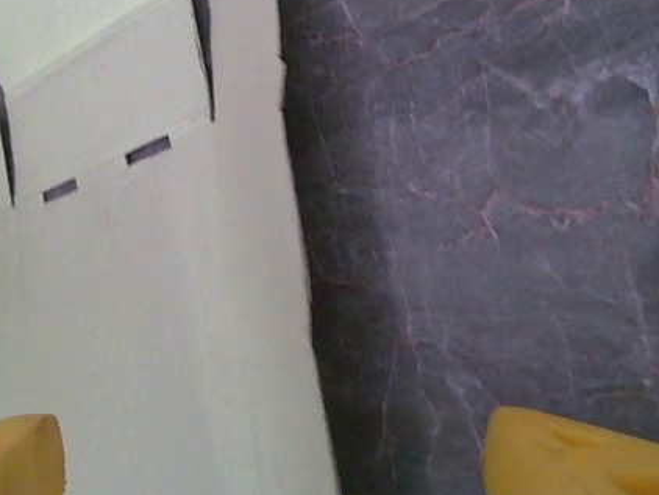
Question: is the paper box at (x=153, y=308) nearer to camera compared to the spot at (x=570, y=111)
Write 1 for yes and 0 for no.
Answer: 0

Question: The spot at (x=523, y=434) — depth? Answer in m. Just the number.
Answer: 0.086

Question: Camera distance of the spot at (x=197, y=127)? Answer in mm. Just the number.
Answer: 174

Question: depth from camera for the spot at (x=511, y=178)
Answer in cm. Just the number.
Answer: 13.3

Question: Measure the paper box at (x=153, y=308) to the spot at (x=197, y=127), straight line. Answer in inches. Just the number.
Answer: 2.2

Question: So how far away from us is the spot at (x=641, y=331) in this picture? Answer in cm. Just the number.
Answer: 12.0

